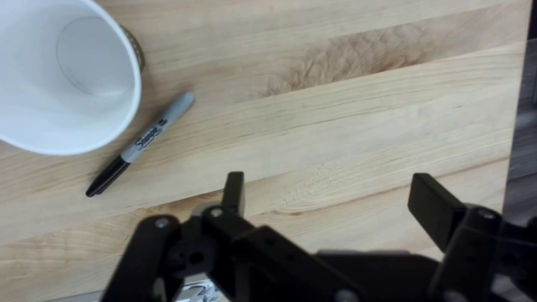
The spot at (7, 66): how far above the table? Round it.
It's 6 cm up.

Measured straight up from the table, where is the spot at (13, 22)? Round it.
It's 6 cm up.

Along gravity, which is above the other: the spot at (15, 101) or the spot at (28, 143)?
The spot at (28, 143) is higher.

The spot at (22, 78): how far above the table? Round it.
It's 5 cm up.

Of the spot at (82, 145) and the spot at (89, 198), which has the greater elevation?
The spot at (82, 145) is higher.

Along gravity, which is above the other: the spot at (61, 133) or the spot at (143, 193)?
The spot at (61, 133) is higher.

